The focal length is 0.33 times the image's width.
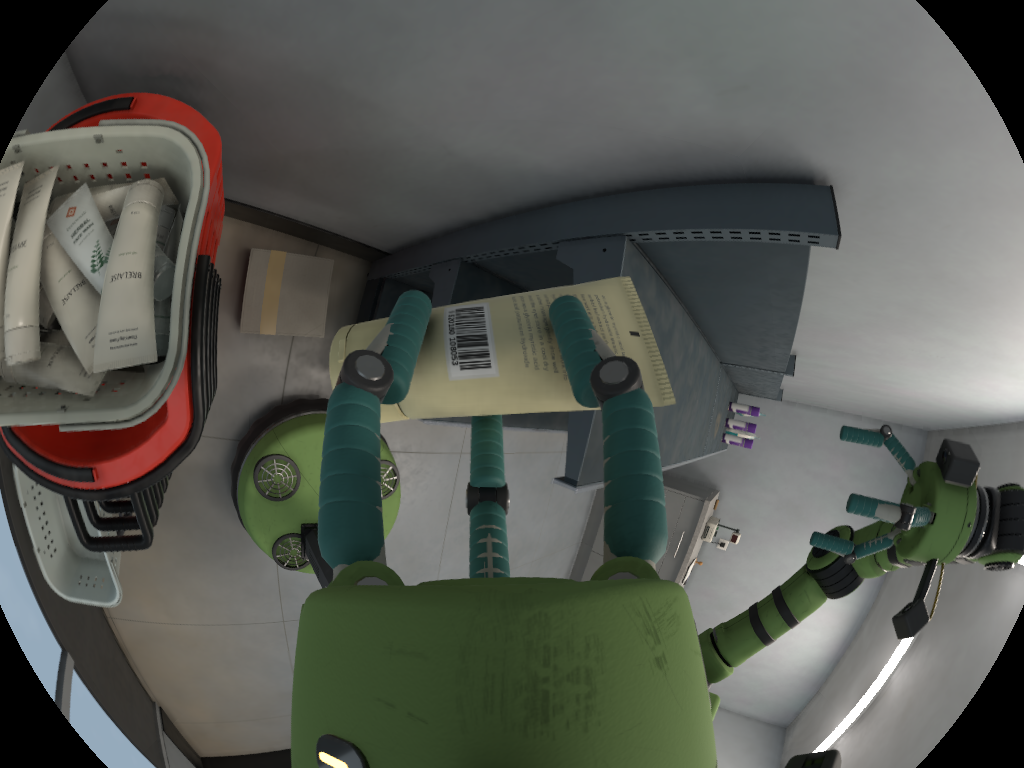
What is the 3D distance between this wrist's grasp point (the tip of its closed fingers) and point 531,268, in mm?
574

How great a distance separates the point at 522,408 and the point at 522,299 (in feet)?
0.150

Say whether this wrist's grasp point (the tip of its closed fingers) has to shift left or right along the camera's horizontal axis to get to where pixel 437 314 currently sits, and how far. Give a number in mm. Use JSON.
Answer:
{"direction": "left", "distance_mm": 20}

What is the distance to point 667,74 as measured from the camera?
19.2 cm

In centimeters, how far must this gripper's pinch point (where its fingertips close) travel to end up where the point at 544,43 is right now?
31.0

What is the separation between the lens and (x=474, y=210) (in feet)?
1.938

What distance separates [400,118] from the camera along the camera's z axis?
0.331m

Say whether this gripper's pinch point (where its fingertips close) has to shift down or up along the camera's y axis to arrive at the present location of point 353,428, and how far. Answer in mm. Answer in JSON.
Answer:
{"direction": "down", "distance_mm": 20}

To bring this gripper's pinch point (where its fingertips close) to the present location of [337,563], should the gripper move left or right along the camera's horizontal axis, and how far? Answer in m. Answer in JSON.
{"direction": "left", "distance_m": 0.024}

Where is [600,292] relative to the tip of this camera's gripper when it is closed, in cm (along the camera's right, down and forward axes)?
(5.0, -3.2, 2.0)

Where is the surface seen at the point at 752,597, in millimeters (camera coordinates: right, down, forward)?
(1884, 1672, 1776)

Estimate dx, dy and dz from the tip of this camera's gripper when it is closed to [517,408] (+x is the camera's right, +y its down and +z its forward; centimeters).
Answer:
(1.1, 2.0, -0.1)

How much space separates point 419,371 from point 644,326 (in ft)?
0.328

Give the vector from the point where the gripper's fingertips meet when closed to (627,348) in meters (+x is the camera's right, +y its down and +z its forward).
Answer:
(0.058, -0.005, 0.008)

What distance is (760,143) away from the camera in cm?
22.4

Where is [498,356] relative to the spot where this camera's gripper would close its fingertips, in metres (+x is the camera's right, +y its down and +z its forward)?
(0.004, 0.000, -0.007)

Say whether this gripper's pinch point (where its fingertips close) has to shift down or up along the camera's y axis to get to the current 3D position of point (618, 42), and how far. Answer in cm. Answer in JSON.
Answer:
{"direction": "up", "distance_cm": 28.7}

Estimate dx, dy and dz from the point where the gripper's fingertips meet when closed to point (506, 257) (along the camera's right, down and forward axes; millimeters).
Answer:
(-2, -235, 492)

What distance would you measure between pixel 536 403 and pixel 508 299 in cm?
4.5

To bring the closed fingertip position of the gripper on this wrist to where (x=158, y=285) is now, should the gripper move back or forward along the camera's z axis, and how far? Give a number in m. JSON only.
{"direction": "forward", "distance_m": 0.046}
